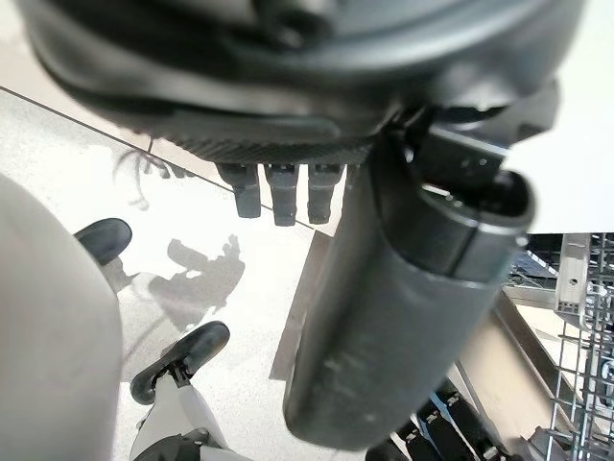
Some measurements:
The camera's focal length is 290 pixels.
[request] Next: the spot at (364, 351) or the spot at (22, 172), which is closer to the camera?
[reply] spot at (364, 351)
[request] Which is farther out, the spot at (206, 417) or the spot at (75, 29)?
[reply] spot at (206, 417)
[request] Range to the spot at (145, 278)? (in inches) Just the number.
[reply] 23.7
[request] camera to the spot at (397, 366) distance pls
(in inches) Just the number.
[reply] 2.6
